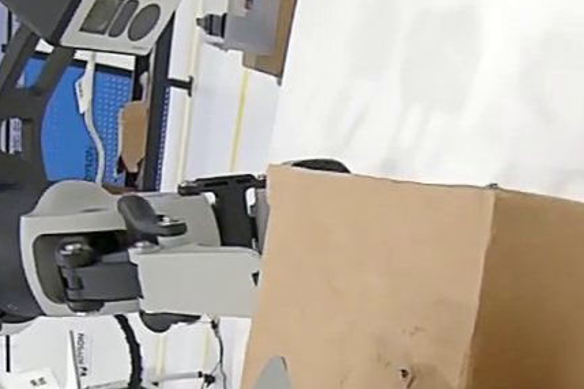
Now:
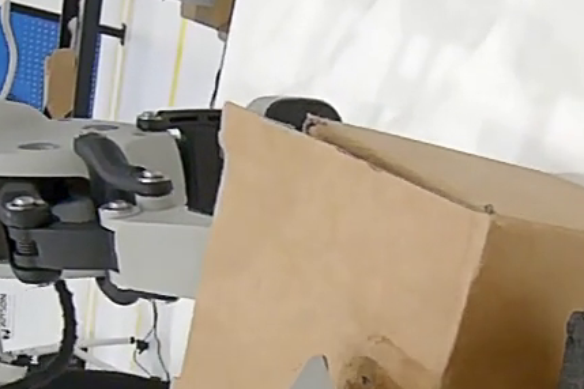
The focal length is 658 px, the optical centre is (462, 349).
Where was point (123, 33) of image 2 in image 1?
[190, 84]
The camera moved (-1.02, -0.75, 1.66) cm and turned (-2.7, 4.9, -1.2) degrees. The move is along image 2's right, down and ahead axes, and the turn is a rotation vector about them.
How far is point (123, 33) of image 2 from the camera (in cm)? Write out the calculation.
Match in image 1: (190, 84)
Lens distortion: small
Without the rotation = (190, 84) rotated by (2.7, -4.9, 1.2) degrees = (121, 29)
Parallax in y = 29 - 33 = -4 px, too small to triangulate
Depth ≈ 368.2 cm
